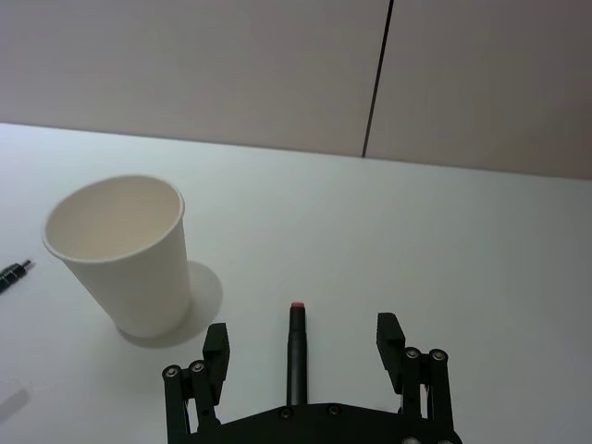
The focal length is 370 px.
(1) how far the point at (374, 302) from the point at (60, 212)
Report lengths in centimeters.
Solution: Going straight from the point at (374, 302) to the point at (60, 212) covers 26.4 cm.
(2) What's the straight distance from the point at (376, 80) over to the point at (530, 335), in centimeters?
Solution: A straight line from the point at (376, 80) to the point at (530, 335) would be 31.1 cm long.
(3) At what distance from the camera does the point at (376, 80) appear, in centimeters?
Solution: Seen from the camera, the point at (376, 80) lies at a depth of 43.2 cm.
